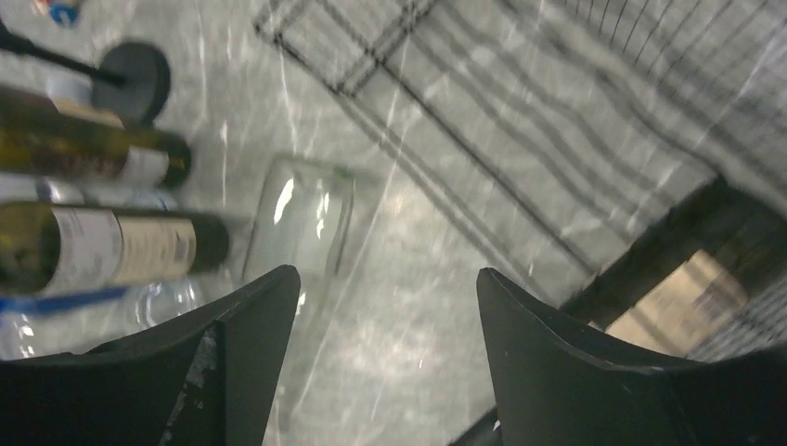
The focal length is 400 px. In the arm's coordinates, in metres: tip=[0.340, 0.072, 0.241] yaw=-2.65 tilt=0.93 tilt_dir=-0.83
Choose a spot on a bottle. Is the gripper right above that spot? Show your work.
Bottle: pixel (70, 141)
Where the gripper would land: (476, 246)
Offset right in the picture ~ -0.331 m
Offset up in the picture ~ 0.091 m
Picture right, in the arm's axes = (cos(yaw), sin(yaw)) = (cos(-2.65), sin(-2.65)) = (-0.882, -0.472)
Picture up, in the arm's axes = (-sin(yaw), cos(yaw)) = (0.472, -0.882)
Move = offset right * picture right + offset up * picture up = -0.331 * (-0.882, -0.472) + 0.091 * (0.472, -0.882) = (0.335, 0.076) m
Goal = tip + move = (0.340, 0.072) + (0.335, 0.076) = (0.675, 0.148) m
Distance to move = sqrt(0.335**2 + 0.076**2) = 0.344 m
Lined up (within 0.02 m)? 0.344 >= 0.02, so no
